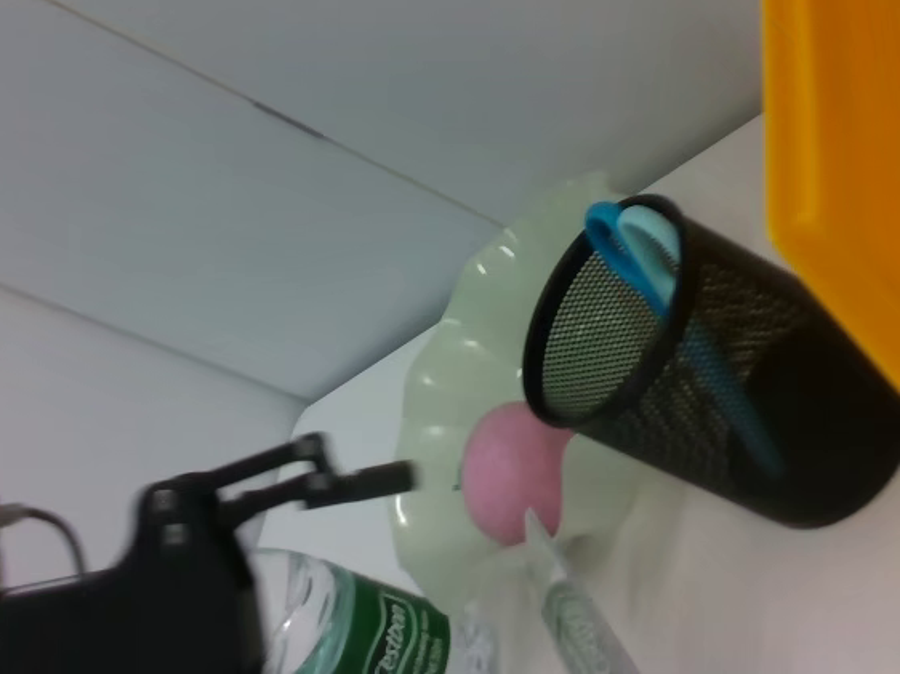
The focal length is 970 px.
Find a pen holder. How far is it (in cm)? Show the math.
Location: (708, 372)
Opposite edges: (677, 478), (769, 263)
Span in pixels = sqrt((769 - 677)**2 + (478 - 263)**2) = 234 px
Real span ~ 7.6 cm
Distance = focal length * real span / span in pixels = 970 * 7.6 / 234 = 31.5 cm
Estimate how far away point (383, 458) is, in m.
0.71
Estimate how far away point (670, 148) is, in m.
0.51
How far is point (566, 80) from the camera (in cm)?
48.7
